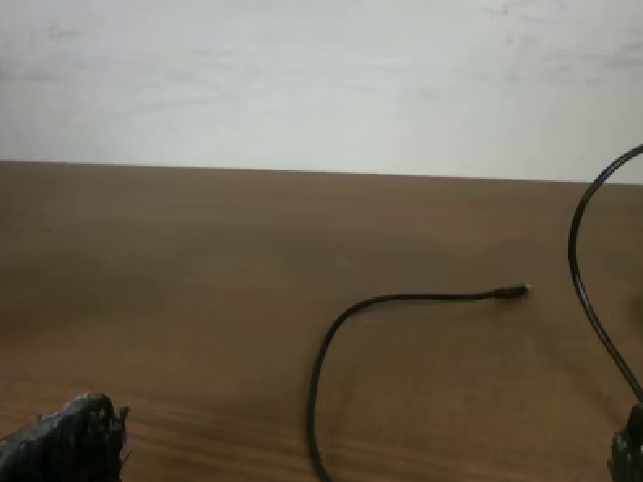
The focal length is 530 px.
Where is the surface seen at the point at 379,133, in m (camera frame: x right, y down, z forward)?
(0.068, -0.124, 0.607)

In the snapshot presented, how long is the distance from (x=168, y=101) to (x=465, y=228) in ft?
1.323

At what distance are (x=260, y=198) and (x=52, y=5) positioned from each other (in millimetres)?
348

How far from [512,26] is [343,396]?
40.1 cm

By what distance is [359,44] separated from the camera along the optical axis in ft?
1.853

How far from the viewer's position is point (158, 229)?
0.563m

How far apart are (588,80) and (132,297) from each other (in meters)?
0.482

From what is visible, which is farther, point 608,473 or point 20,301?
point 20,301

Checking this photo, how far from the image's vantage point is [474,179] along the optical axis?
59.8 centimetres

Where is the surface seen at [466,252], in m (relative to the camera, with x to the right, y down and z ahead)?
(0.131, 0.010, 0.464)

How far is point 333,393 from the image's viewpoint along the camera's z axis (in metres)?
0.336

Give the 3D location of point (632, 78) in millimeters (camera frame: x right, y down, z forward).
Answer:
(312, -163, 496)

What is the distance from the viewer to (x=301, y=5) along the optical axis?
56.4 centimetres

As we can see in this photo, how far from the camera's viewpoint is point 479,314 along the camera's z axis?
1.270 ft

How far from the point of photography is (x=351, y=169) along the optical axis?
640 millimetres

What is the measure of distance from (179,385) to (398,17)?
412 millimetres

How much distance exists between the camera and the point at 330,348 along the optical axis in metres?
0.374

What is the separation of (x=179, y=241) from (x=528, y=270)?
332 mm

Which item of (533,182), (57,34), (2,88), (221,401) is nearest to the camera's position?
(221,401)

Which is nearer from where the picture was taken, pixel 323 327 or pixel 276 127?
pixel 323 327

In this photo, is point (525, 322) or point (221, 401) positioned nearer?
point (221, 401)

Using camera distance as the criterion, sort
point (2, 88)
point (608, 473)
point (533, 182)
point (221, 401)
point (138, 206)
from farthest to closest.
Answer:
1. point (2, 88)
2. point (138, 206)
3. point (533, 182)
4. point (221, 401)
5. point (608, 473)

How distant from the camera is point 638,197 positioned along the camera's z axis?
0.519 m
